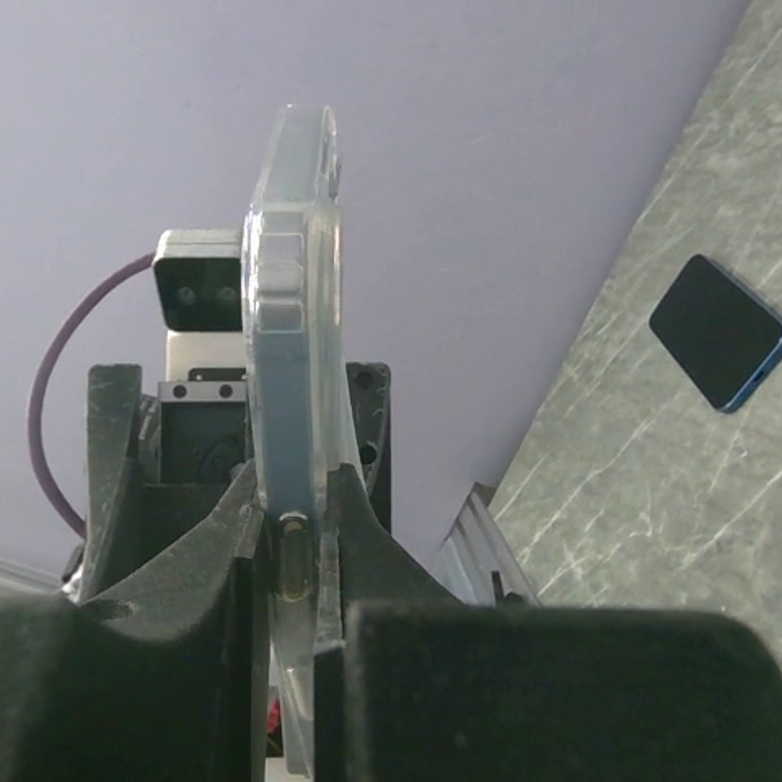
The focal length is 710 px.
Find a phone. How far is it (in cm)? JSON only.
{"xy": [722, 333], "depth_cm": 50.2}
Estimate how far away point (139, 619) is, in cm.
6.8
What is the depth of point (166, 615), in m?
0.071
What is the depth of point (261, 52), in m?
0.681
